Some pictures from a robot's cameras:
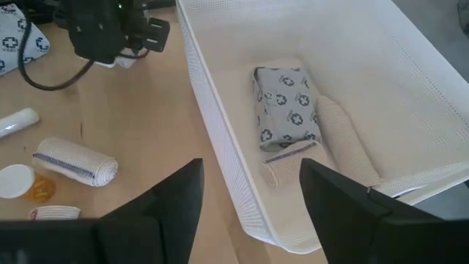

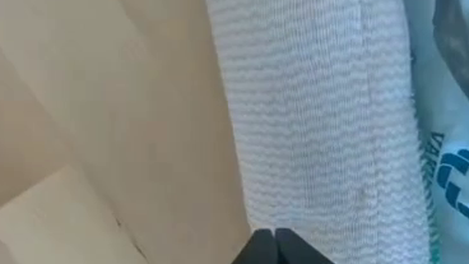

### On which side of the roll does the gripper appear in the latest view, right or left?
left

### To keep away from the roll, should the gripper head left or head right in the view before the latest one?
right

